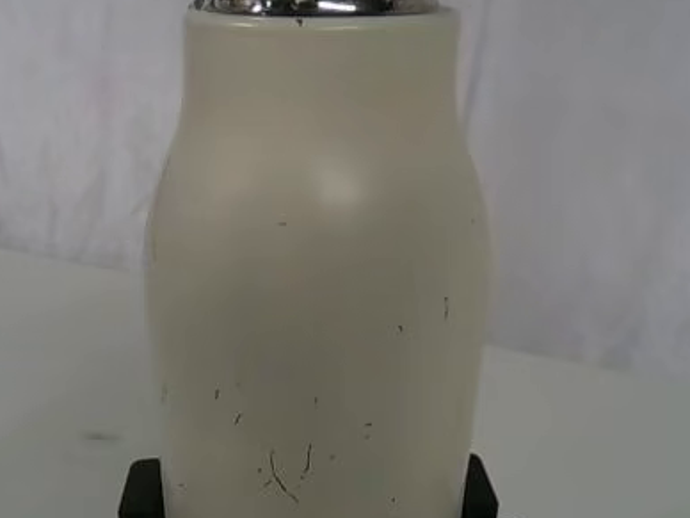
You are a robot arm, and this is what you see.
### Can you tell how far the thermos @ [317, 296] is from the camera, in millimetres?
The camera is 107 millimetres from the thermos @ [317, 296].

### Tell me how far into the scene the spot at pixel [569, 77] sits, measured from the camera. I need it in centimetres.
Roughly 42.1 centimetres.

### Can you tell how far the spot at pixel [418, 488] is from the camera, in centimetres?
Roughly 13.0 centimetres from the viewpoint.

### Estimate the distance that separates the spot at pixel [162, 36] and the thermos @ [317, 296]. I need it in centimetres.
The distance is about 43.6 centimetres.

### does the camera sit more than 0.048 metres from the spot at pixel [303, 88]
Yes.

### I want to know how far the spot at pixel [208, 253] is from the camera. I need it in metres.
The depth is 0.109 metres.

